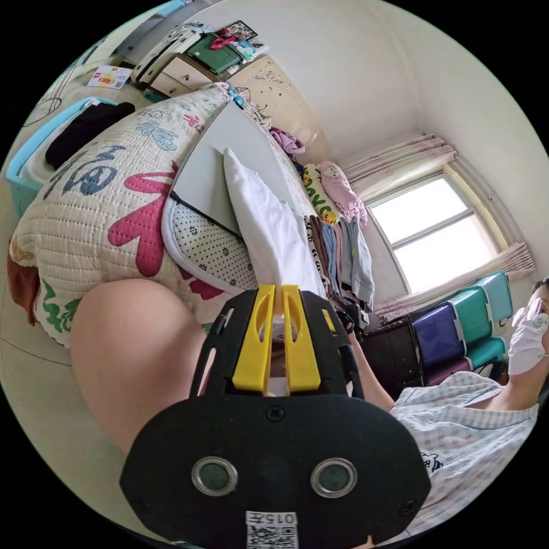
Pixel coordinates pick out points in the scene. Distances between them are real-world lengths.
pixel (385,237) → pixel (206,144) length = 220.9 centimeters.
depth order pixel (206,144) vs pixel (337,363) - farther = Pixel (206,144).
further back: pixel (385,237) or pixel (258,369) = Pixel (385,237).
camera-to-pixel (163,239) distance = 15.4 centimeters.
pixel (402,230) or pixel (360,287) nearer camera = Pixel (360,287).
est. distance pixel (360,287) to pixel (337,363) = 71.9 centimeters.
